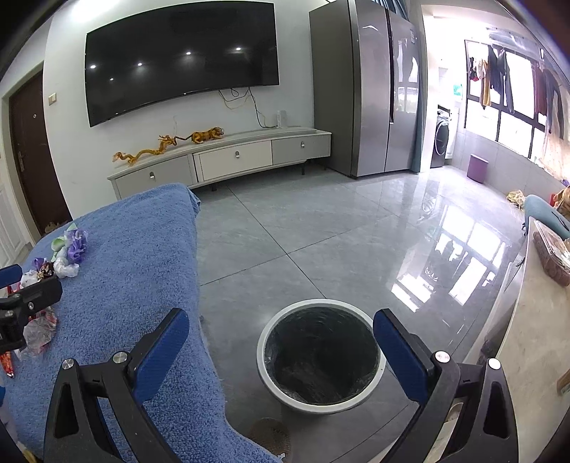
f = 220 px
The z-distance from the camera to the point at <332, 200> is 147.6 cm.
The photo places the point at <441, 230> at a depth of 115.5 cm.
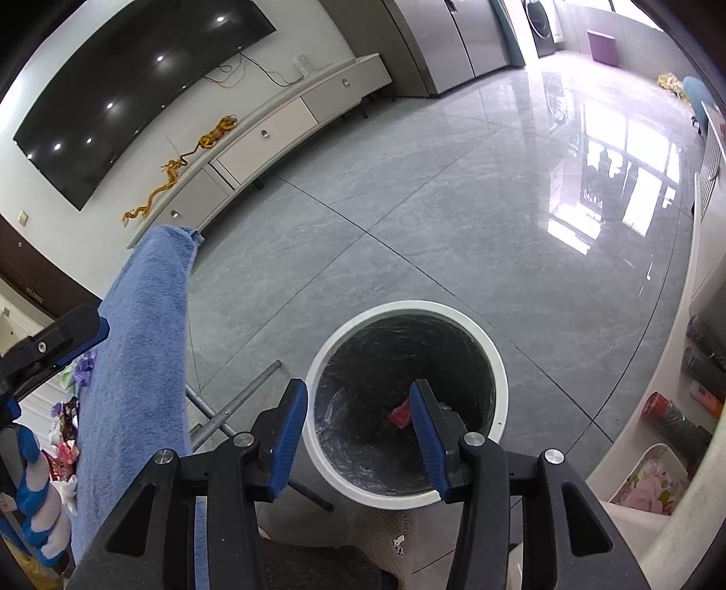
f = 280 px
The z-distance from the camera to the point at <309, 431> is 32.4 cm.
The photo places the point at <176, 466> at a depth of 6.1 cm.
